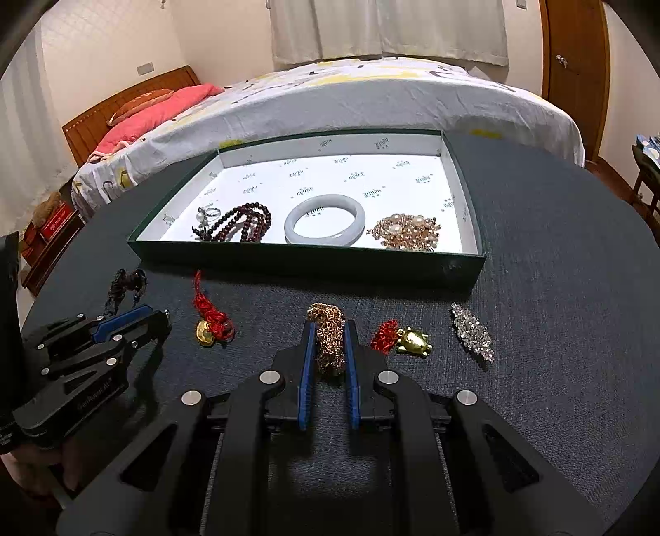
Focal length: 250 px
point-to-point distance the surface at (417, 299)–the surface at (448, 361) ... 4.6 centimeters
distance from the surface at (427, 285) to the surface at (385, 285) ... 2.8 centimeters
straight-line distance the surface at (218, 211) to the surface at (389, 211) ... 19.0 centimeters
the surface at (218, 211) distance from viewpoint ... 27.2 centimeters
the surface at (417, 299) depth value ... 15.6 centimeters
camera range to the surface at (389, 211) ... 21.7 centimeters
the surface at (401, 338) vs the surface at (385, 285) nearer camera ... the surface at (401, 338)
